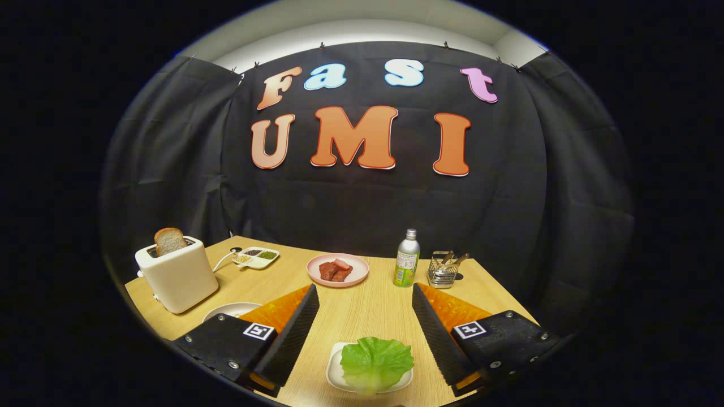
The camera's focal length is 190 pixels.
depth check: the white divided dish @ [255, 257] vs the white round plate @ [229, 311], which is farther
the white divided dish
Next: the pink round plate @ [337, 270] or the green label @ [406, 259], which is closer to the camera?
the green label
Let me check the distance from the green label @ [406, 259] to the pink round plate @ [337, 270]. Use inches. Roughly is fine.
9 in
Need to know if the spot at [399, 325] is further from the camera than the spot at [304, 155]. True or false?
false
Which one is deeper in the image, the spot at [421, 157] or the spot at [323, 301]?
the spot at [421, 157]
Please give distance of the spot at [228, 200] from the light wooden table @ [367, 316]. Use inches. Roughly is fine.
43 in
